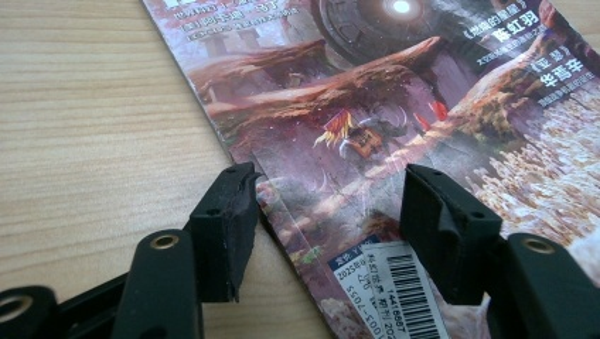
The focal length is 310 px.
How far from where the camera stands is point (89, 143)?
0.387 feet

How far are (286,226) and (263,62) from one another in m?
0.073

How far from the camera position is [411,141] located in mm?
117

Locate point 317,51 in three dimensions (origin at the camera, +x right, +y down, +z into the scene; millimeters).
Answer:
(8, -53, 138)

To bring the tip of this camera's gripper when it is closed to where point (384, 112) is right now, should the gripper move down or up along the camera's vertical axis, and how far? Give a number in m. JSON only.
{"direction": "up", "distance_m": 0.031}

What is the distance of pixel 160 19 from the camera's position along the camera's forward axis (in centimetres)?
15.2

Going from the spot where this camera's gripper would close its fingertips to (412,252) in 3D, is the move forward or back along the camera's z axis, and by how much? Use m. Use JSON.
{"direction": "back", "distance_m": 0.019}

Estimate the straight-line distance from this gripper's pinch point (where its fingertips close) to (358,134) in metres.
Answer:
0.024

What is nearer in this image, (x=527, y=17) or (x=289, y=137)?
(x=289, y=137)

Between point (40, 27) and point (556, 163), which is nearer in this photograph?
point (556, 163)

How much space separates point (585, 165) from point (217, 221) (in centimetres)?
14.5

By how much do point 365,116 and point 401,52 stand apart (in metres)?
0.050

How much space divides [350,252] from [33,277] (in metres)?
0.097

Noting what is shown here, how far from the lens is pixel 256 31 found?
14.0 cm

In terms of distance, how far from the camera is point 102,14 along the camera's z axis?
155 mm

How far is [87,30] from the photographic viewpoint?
0.485ft

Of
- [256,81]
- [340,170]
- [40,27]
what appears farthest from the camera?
[40,27]

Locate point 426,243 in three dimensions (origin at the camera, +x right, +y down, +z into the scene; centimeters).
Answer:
(3.3, 1.9, 8.1)

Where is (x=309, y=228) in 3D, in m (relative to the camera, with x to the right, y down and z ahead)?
(0.003, 0.018, 0.095)

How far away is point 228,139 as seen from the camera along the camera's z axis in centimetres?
10.8

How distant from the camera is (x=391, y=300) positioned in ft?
0.290

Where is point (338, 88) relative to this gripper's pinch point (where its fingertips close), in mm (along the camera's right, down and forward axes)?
(6, -41, 14)

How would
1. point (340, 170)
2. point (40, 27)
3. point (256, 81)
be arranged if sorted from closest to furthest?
point (340, 170)
point (256, 81)
point (40, 27)

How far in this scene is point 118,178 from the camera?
4.41 inches

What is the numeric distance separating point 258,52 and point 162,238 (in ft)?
0.311
